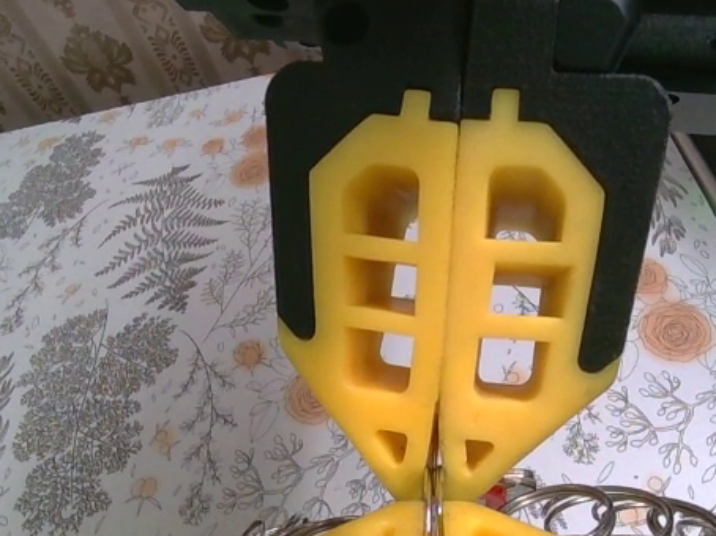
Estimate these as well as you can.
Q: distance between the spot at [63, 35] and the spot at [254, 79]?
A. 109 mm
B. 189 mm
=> B. 189 mm
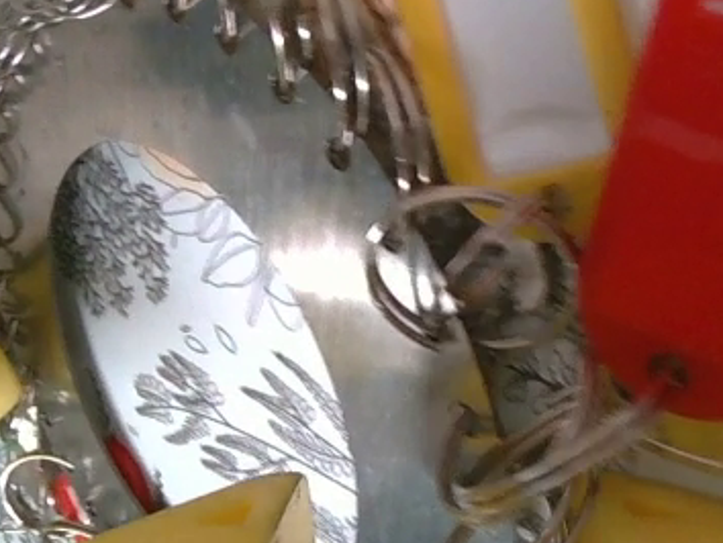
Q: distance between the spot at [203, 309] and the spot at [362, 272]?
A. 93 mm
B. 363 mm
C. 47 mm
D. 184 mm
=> C. 47 mm
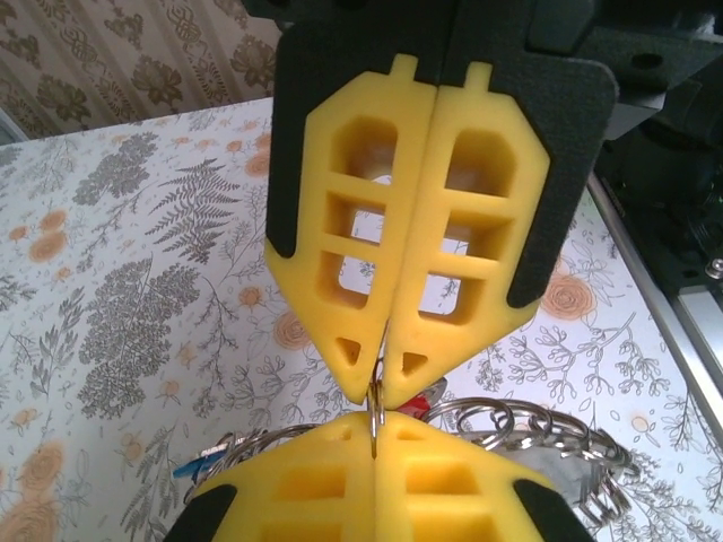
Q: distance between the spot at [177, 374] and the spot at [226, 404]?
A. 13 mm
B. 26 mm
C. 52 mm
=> C. 52 mm
